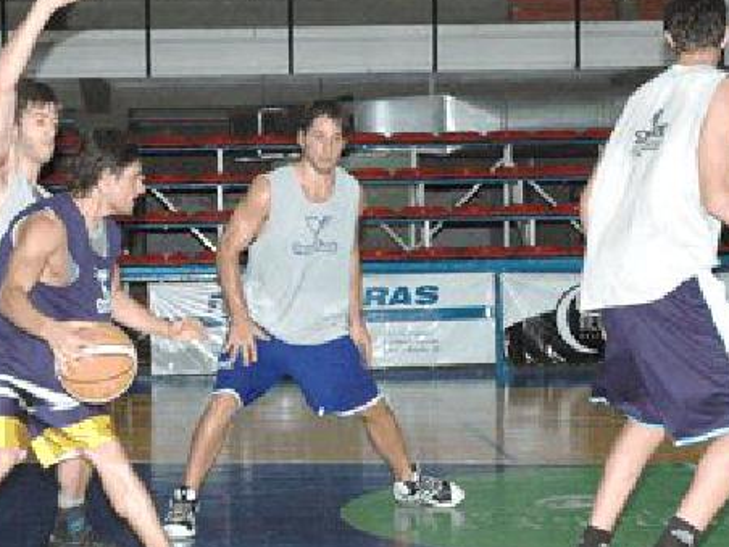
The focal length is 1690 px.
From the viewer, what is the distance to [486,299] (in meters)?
16.0

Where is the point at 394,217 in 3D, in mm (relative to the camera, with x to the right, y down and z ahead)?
(329, -621, 18613)

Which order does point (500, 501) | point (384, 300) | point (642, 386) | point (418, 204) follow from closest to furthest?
point (642, 386)
point (500, 501)
point (384, 300)
point (418, 204)

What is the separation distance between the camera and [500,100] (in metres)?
20.9

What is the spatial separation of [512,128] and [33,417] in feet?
49.9

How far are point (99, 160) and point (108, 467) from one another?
1.11 m

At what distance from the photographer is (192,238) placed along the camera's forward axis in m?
22.5

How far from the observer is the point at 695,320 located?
19.0 ft

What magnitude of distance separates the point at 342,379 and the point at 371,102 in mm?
13087

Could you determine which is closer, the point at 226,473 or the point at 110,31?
the point at 226,473

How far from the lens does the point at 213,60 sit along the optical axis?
64.9 ft

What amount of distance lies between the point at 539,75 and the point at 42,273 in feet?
47.3

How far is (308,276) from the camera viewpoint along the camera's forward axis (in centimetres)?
791

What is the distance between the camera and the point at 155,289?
16.2 meters

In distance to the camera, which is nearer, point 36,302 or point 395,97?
point 36,302

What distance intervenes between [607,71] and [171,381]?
707 centimetres

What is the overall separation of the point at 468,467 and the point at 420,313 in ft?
20.6

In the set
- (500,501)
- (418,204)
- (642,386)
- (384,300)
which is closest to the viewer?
(642,386)

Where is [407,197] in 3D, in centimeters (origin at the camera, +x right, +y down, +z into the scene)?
(52, -92, 2063)

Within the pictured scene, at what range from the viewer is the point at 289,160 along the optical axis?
63.9 ft

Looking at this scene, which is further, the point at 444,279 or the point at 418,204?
the point at 418,204

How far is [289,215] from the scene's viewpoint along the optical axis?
7.93 meters

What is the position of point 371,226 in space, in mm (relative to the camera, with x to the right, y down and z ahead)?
(87, -559, 20246)
